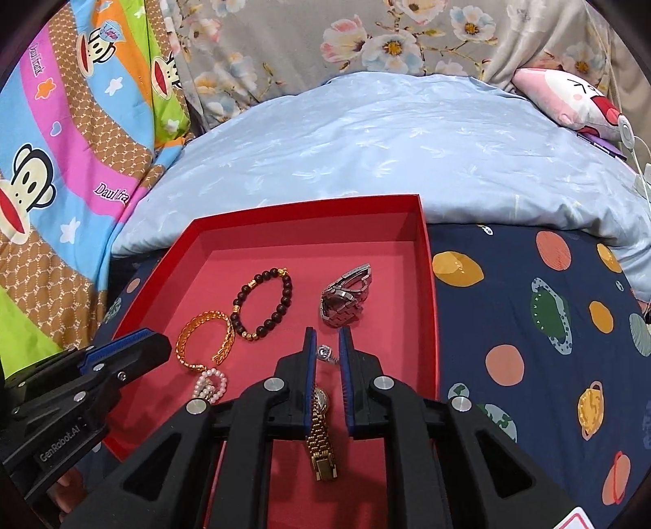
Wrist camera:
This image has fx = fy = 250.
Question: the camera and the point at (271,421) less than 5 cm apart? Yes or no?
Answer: No

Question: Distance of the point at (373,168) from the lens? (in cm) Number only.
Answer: 27

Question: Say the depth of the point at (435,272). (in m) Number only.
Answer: 0.19

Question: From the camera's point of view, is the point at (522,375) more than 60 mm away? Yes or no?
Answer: Yes

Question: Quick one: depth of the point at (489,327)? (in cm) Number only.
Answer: 15

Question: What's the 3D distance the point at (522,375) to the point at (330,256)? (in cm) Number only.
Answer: 19

